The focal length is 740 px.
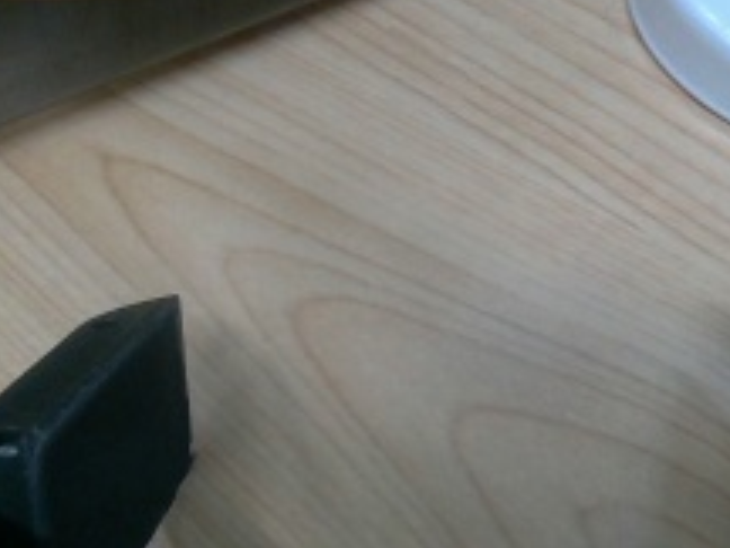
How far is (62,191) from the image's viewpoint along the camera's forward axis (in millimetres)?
129

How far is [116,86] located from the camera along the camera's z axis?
141mm

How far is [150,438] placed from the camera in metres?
0.08

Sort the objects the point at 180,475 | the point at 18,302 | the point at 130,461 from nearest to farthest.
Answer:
1. the point at 130,461
2. the point at 180,475
3. the point at 18,302

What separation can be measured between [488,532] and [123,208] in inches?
3.10

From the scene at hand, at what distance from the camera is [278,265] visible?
119 millimetres

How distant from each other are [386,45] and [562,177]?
0.04 metres

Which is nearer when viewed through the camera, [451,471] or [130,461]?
[130,461]

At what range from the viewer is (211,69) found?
14.2 cm

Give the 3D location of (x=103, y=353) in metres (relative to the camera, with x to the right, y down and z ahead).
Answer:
(-0.026, 0.008, 0.074)

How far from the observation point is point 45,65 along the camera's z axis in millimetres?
135

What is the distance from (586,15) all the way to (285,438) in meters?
0.10

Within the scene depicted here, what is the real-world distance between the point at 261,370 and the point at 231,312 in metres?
0.01

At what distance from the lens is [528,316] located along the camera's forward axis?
0.11 metres

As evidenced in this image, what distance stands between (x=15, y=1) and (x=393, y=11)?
2.65 inches

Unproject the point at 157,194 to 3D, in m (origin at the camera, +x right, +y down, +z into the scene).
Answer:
(-0.035, -0.013, 0.127)

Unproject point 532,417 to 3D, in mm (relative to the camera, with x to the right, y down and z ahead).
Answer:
(24, 21, 103)

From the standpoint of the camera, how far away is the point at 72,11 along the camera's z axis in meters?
0.14

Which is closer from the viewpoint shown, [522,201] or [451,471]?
[451,471]

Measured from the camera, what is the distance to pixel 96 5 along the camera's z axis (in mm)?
136

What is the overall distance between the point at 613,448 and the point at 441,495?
2.5 centimetres

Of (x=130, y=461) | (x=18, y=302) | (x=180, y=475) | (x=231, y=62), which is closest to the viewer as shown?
(x=130, y=461)

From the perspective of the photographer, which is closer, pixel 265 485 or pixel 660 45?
pixel 265 485
